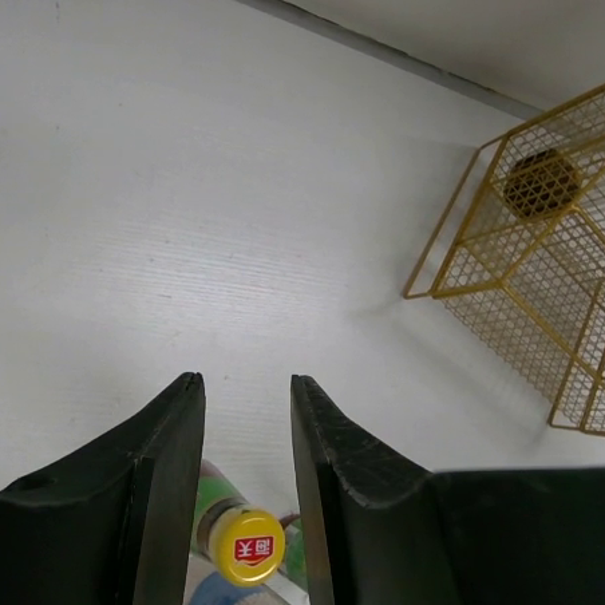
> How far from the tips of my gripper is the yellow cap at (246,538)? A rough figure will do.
About 106 millimetres.
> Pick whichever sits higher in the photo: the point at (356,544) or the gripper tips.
The gripper tips.
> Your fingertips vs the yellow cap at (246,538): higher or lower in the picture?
Higher.
